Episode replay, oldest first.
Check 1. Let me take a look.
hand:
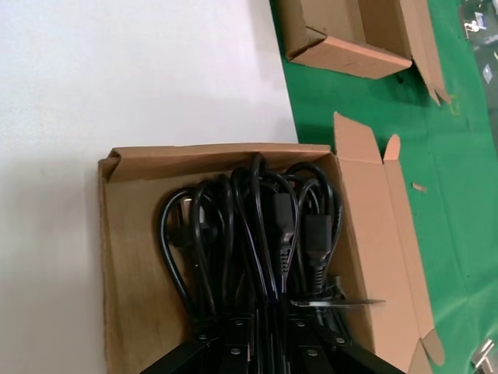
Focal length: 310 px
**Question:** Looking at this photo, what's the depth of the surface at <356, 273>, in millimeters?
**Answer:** 261 millimeters.

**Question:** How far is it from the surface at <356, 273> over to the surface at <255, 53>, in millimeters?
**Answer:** 232 millimeters.

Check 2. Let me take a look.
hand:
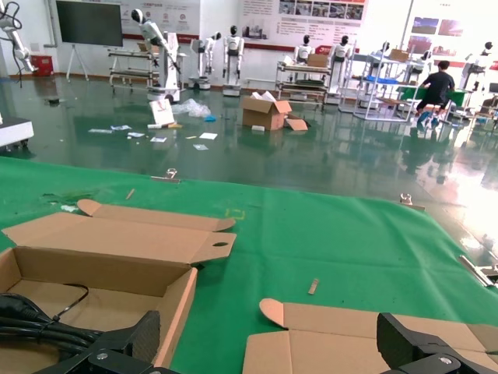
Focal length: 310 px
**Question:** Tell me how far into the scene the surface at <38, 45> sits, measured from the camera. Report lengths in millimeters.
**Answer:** 5735 millimeters.

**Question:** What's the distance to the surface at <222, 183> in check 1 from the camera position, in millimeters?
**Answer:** 212 millimeters.

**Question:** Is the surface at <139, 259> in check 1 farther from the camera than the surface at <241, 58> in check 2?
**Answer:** Nope.

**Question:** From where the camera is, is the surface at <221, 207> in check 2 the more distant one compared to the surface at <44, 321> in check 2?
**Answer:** Yep.

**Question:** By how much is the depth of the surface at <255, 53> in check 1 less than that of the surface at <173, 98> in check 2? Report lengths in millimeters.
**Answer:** 5055 millimeters.

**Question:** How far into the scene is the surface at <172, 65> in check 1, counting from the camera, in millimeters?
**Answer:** 253 millimeters.

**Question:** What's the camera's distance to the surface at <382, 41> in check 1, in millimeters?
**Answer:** 428 millimeters.

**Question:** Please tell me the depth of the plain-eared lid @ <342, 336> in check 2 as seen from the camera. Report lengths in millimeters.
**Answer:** 361 millimeters.

